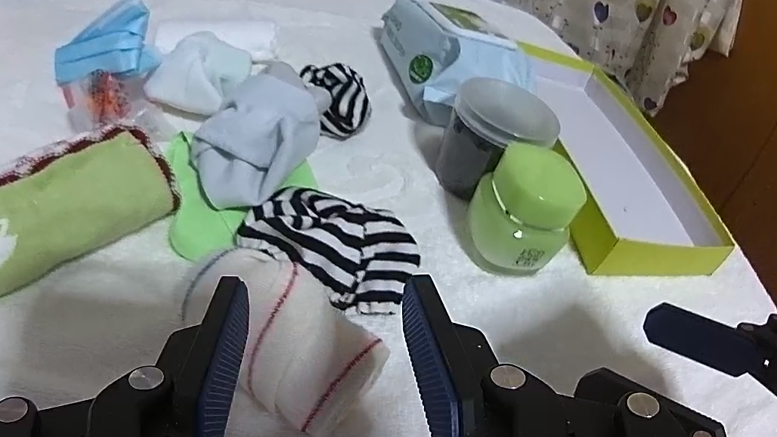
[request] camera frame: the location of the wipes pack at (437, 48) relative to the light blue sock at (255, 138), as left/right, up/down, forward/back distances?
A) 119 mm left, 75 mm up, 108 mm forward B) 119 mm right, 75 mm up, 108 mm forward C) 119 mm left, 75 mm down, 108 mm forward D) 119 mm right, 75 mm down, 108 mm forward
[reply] B)
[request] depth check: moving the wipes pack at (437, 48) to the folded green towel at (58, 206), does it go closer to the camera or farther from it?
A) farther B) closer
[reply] B)
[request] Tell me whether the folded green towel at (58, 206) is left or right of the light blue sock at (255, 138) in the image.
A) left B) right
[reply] A)
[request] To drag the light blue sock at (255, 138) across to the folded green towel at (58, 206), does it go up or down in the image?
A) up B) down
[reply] B)
